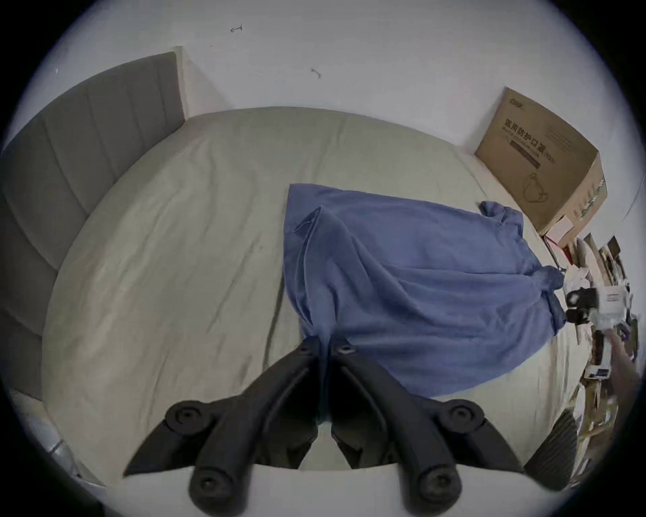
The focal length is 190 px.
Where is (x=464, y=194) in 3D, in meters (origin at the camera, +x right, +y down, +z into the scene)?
(0.367, -0.168, 0.394)

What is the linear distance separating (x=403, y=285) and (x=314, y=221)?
0.422 feet

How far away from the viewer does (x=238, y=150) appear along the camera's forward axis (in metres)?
0.366

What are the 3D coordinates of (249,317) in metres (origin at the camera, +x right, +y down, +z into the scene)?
(-0.073, 0.059, 0.178)

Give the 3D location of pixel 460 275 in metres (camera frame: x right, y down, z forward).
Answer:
(0.184, 0.023, 0.214)

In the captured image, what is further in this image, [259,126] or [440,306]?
[259,126]

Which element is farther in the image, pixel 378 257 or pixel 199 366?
pixel 378 257

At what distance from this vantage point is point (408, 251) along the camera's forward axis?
0.233m

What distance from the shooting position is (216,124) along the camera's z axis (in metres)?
0.491

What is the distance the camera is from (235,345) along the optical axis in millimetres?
160

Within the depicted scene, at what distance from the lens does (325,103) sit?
645 millimetres

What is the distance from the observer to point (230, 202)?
26.6cm

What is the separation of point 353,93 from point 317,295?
2.795ft

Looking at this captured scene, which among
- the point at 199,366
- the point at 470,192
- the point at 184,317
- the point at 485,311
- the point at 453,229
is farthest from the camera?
the point at 470,192

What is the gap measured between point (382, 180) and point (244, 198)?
0.258 m

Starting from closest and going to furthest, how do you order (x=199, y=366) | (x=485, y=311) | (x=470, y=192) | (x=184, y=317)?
(x=199, y=366)
(x=184, y=317)
(x=485, y=311)
(x=470, y=192)

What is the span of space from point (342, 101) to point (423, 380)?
3.033 feet

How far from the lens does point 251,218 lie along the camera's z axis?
250 mm

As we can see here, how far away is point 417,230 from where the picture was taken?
259 mm

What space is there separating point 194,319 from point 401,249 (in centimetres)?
25.6

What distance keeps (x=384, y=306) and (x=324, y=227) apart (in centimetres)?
11.3

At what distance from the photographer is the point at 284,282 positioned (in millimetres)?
203

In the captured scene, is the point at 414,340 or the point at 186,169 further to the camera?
the point at 186,169
